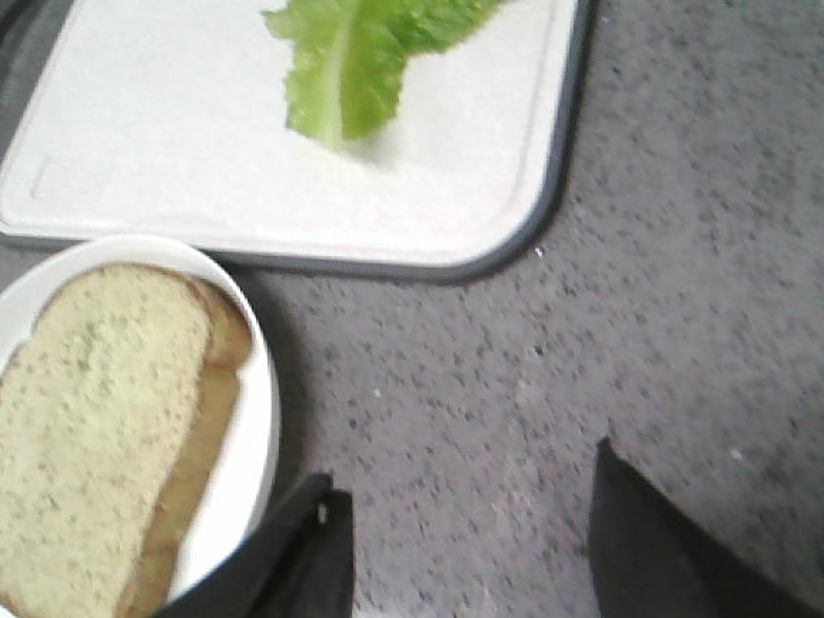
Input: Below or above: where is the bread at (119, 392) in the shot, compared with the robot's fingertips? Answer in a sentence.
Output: The bread at (119, 392) appears above the robot's fingertips in the shot.
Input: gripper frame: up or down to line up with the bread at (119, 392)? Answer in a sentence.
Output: Move down.
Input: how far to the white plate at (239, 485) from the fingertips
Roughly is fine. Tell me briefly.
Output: Around 17cm to the white plate at (239, 485).
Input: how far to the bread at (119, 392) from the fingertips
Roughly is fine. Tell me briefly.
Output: Around 21cm to the bread at (119, 392).
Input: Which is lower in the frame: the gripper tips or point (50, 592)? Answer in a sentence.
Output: Point (50, 592) is lower in the frame.
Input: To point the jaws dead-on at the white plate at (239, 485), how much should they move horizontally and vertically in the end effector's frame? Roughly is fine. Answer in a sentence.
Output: The gripper should go 8cm left and 8cm down.
